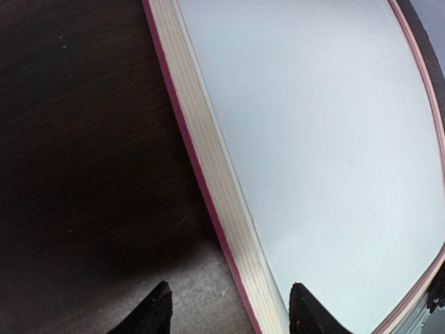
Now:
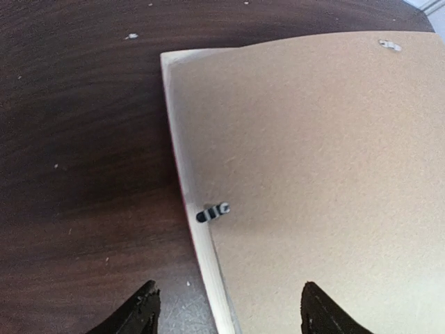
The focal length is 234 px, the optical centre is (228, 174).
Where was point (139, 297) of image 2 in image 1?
on the gripper
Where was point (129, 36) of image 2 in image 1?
out of view
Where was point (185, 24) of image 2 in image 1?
out of view
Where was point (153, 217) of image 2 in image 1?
out of view
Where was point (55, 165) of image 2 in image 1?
out of view
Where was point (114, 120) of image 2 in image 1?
out of view
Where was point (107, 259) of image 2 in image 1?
out of view
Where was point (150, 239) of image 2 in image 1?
out of view
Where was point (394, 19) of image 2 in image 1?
out of view
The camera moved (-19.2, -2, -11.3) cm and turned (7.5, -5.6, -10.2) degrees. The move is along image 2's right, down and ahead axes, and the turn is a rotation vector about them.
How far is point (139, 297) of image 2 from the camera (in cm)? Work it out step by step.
In image 1: it moves with the camera, so can't triangulate
Estimated depth ~ 7.6 cm
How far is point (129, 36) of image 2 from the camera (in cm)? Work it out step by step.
In image 1: out of view, so can't triangulate
Estimated depth ~ 19.0 cm
